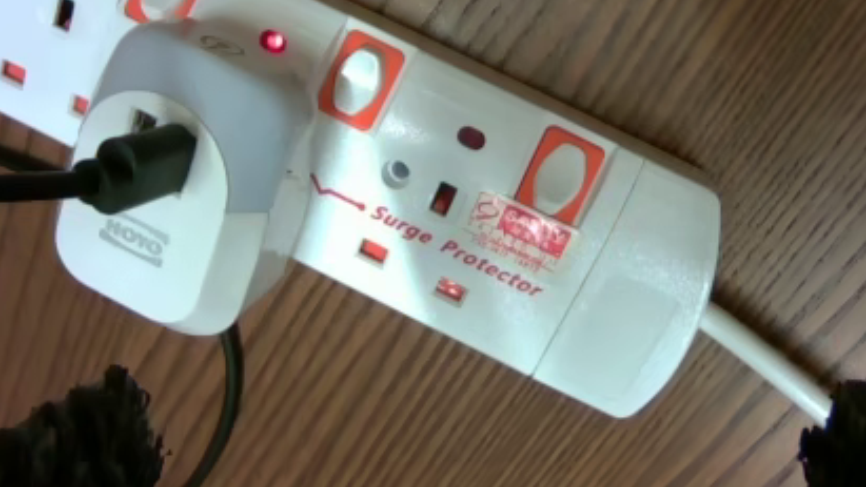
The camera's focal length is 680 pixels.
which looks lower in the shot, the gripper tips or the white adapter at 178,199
In the shot, the gripper tips appear lower than the white adapter at 178,199.
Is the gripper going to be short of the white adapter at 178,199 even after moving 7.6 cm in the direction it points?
no
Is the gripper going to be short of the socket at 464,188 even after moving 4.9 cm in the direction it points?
yes
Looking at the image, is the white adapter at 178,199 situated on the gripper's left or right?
From what I can see, left.
